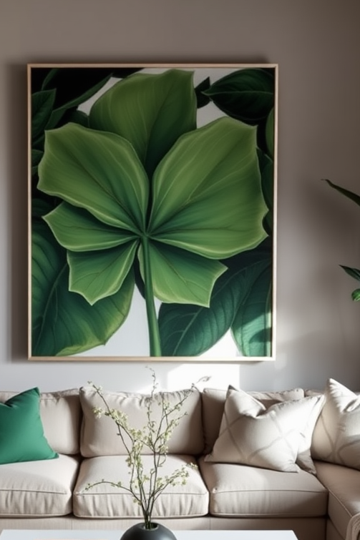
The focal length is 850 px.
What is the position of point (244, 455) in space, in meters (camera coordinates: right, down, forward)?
(0.31, 0.88, 3.98)

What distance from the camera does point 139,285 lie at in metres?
4.66

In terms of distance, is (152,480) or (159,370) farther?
(159,370)

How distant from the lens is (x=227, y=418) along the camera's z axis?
4.14m

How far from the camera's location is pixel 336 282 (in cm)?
475

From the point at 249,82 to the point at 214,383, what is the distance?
164 cm

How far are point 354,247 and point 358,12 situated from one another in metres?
1.26

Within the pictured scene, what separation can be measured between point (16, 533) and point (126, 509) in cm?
71

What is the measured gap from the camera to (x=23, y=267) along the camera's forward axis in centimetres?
467

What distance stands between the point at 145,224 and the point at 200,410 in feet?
3.47

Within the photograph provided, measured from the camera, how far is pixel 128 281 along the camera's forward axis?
4.65 meters

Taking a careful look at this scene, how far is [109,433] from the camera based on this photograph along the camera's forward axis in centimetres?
419

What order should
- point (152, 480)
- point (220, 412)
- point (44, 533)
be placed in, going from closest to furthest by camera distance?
point (44, 533) < point (152, 480) < point (220, 412)

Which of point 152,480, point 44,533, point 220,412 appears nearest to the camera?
point 44,533

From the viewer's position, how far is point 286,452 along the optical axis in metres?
3.94

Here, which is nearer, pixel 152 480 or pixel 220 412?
pixel 152 480

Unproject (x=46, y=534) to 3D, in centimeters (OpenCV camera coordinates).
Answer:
(-49, 97, 304)

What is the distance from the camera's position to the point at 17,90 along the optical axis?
185 inches

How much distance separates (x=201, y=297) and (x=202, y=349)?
0.28 m

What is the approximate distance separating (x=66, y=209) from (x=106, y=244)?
289 mm

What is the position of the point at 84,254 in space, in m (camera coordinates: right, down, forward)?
(-0.53, -0.08, 4.65)

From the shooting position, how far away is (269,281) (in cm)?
468

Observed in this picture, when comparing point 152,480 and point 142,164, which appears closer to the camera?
point 152,480
